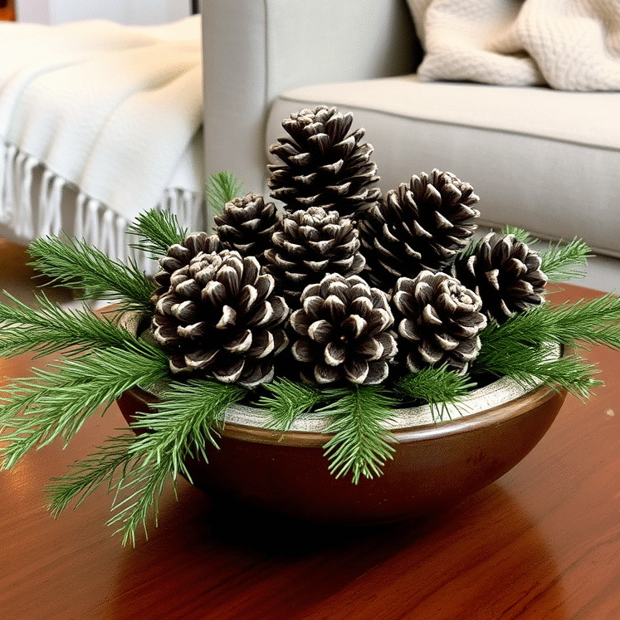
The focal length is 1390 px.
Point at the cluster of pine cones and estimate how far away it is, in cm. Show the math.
Location: (338, 273)
Edges: (156, 291), (530, 251)
Span in pixels = sqrt((530 - 156)**2 + (291 - 251)**2) = 376 px
Real span ~ 27.5 cm
Distance = focal length * real span / span in pixels = 1390 * 27.5 / 376 = 101.7 cm
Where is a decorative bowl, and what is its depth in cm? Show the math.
Location: (402, 479)
Edges: (128, 420), (543, 435)
Span in pixels = sqrt((543 - 128)**2 + (435 - 420)**2) = 415 px
Real span ~ 28.8 cm
Distance = focal length * real span / span in pixels = 1390 * 28.8 / 415 = 96.5 cm
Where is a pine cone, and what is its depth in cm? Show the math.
Location: (222, 319)
Edges: (178, 268), (272, 378)
Span in pixels = sqrt((272 - 178)**2 + (378 - 268)**2) = 145 px
Real span ~ 10.0 cm
Distance = focal length * real span / span in pixels = 1390 * 10.0 / 145 = 95.9 cm
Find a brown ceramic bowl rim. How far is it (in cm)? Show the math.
Location: (394, 431)
Edges: (128, 394), (561, 394)
Span in pixels = 561 - 128 = 433 px
Real span ~ 29.7 cm
Distance = focal length * real span / span in pixels = 1390 * 29.7 / 433 = 95.3 cm
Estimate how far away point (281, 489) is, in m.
0.963
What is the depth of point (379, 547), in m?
1.032
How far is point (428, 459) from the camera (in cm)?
95.6
